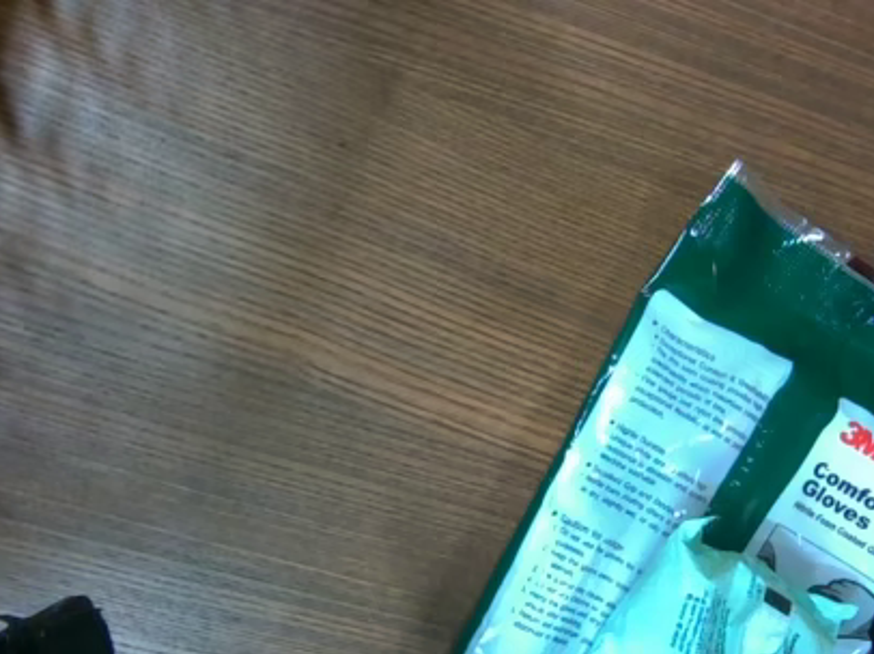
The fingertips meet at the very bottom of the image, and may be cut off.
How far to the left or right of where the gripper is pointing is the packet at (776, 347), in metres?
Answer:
right by 0.088
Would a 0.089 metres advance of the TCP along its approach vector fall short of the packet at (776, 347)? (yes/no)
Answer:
yes
